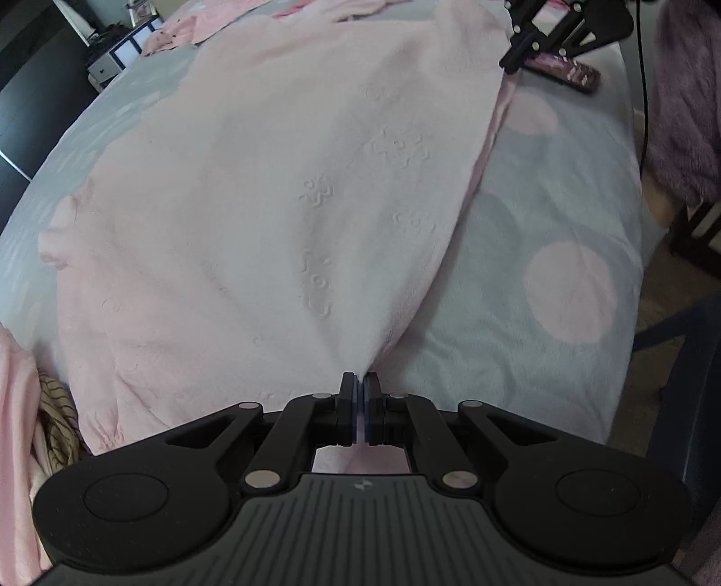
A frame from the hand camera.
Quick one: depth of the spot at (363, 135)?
about 27.1 cm
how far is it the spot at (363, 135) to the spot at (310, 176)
about 6.1 cm
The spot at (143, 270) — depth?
about 27.8 cm
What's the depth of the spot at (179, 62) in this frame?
about 61.2 cm
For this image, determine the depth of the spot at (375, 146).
about 26.1 cm
